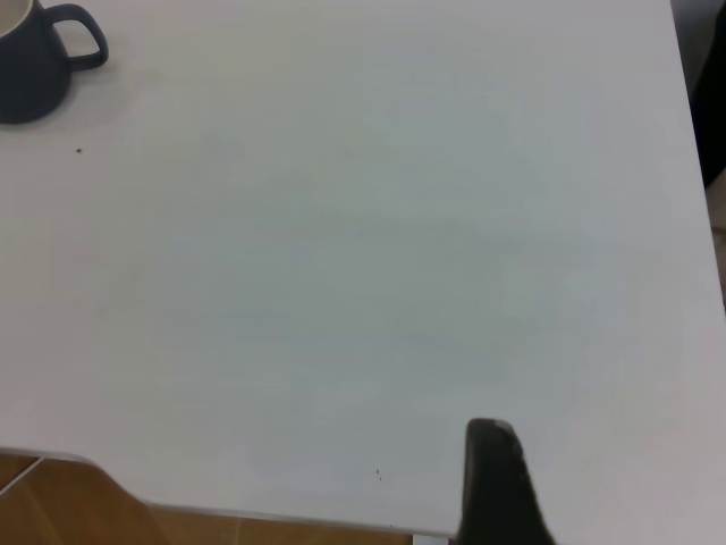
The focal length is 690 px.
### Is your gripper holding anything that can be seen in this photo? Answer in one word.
No

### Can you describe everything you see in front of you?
I'm looking down at a mostly bare, whitish table with a dark mug partly in view at the top left corner. A dark finger, probably part of my gripper, reaches in from the bottom edge. Brown flooring shows below the table, and something dark is at the right edge.

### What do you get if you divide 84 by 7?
You get 12.

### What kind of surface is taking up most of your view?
It is a plain, pale tabletop with a smooth finish.

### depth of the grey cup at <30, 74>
0.55 m

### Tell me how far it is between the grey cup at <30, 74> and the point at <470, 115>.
0.36 m

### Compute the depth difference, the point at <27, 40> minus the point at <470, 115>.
-0.09 m

